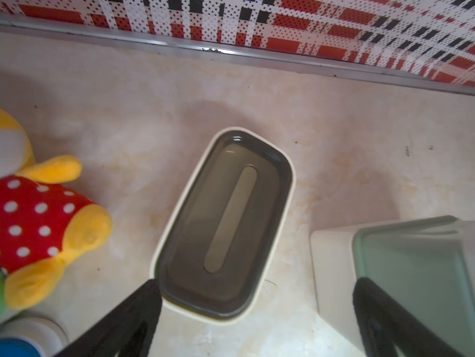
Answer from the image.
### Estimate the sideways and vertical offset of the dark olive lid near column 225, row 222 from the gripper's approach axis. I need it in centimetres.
In the gripper frame, pointing the fingers straight at the dark olive lid near column 225, row 222 calls for a shift of 3.6 cm left and 5.8 cm down.

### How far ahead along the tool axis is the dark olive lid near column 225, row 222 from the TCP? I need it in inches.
About 4.7 in.

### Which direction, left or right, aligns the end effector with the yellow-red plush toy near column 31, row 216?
Left, I think.

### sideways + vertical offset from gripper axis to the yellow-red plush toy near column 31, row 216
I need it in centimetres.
The in-plane displacement from the gripper axis to the yellow-red plush toy near column 31, row 216 amounts to 20.5 cm left and 2.4 cm down.

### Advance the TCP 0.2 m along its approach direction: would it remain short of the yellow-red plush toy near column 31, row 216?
No

